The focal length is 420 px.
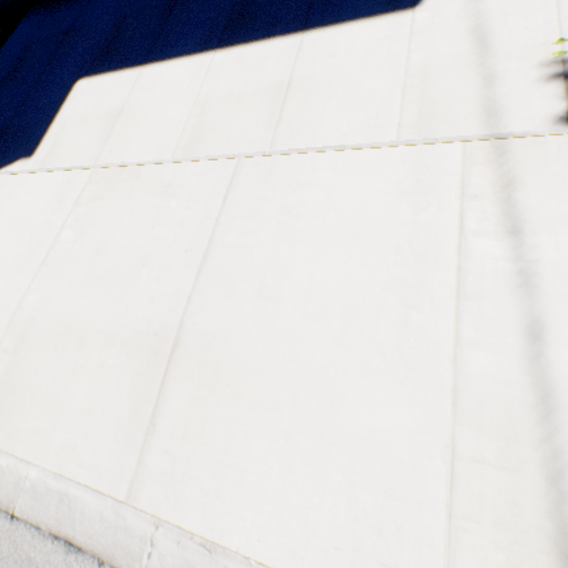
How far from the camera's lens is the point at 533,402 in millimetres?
2616

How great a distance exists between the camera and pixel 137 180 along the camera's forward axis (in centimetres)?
471

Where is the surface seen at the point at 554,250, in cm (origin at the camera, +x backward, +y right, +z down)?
(-292, 177, -24)

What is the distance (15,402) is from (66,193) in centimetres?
257

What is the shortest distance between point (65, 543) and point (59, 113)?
5682mm

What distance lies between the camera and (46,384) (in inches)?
151

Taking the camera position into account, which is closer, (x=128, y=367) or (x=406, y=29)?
(x=128, y=367)

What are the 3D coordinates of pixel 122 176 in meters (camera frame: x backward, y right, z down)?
(-4.84, -1.96, -1.31)

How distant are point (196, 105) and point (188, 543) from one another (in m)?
4.44

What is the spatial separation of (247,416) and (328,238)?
4.98 feet

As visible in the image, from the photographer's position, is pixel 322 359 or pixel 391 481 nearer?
pixel 391 481

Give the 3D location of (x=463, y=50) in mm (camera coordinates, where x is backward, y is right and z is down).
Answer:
(-3926, 1685, -2224)

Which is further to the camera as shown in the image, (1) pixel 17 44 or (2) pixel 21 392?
(1) pixel 17 44

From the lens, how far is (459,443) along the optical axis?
2.65m

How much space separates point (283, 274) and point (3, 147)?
5616 mm

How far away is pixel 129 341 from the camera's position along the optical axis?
3705mm

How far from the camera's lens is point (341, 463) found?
281 centimetres

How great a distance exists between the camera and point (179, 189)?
439 cm

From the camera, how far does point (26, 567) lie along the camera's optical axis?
3216 millimetres

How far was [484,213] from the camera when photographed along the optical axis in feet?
10.5

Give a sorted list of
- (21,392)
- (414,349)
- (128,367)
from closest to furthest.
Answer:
(414,349), (128,367), (21,392)

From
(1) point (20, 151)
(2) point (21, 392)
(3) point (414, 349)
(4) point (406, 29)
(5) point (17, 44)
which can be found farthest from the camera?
(5) point (17, 44)

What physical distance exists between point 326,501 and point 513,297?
1.75 m
